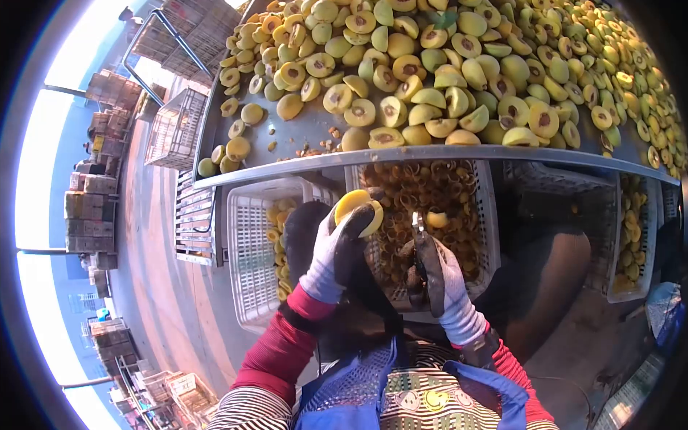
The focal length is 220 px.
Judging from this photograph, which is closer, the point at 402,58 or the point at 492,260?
the point at 402,58

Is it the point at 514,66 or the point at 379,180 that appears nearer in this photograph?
the point at 514,66

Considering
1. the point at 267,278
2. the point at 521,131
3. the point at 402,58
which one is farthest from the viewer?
the point at 267,278

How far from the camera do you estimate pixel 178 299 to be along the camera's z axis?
1425 millimetres

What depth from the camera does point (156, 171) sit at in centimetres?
168.7

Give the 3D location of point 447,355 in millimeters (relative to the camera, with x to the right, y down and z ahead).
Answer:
(164, 227, 278)

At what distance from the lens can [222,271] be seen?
1251mm

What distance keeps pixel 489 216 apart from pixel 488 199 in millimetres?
39

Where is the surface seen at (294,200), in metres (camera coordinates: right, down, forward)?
(-0.204, -0.060, 0.907)

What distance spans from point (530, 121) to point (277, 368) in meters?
0.568

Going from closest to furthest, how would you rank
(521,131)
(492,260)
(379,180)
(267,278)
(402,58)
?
(521,131) < (402,58) < (492,260) < (379,180) < (267,278)

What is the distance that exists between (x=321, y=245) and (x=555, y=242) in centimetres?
35.7

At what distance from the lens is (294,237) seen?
414 mm

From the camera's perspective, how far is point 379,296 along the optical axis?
0.368m

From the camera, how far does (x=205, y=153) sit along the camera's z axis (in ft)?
1.886

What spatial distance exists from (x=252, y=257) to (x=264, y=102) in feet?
1.890

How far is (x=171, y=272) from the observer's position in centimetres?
146.4

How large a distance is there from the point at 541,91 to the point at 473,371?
0.493 meters

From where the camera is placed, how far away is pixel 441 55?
316 millimetres

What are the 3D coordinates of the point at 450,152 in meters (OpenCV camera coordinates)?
(0.161, -0.096, 0.303)

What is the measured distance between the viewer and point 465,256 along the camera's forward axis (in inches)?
22.20

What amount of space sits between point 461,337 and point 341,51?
0.560m

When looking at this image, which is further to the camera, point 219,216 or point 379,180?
point 219,216
